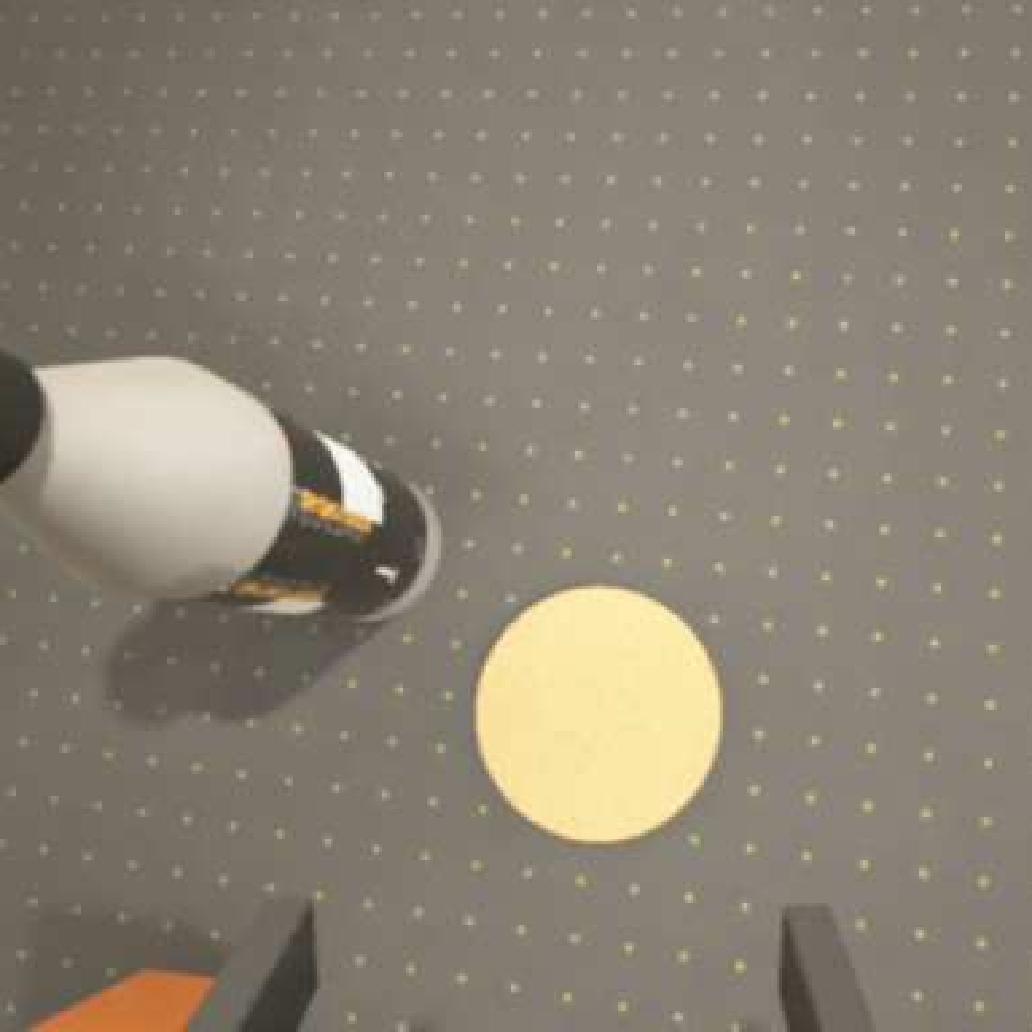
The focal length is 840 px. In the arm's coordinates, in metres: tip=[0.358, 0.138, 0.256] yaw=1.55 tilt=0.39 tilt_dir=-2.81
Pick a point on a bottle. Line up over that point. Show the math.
Bottle: at (176, 485)
Spot straight below the gripper: (659, 779)
Error right in the image ≈ -0.099 m
Error up in the image ≈ 0.082 m
Image right, in the arm's axes = (cos(yaw), sin(yaw)) = (cos(1.55), sin(1.55)) = (0.021, 1.000)
Image up, in the arm's axes = (-sin(yaw), cos(yaw)) = (-1.000, 0.021)
Move = error right * image right + error up * image up = -0.099 * (0.021, 1.000) + 0.082 * (-1.000, 0.021) = (-0.084, -0.097) m
Target = tip + move = (0.358, 0.138) + (-0.084, -0.097) = (0.274, 0.041) m
Length of the move = sqrt((-0.084)^2 + (-0.097)^2) = 0.128 m
Lined up before moving (within 0.02 m)? 0.128 >= 0.02, so no
